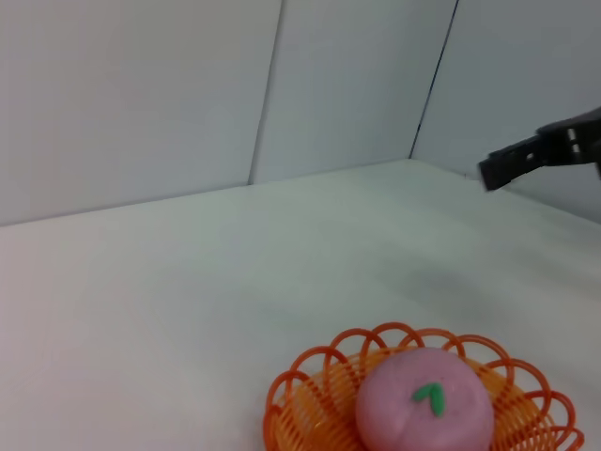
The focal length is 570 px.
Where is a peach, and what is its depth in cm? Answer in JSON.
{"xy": [424, 409], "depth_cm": 26.5}
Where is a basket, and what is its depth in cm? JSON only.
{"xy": [305, 396], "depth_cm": 28.9}
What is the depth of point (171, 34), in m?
0.488
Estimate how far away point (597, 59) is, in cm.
74.8
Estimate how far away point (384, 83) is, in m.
0.771
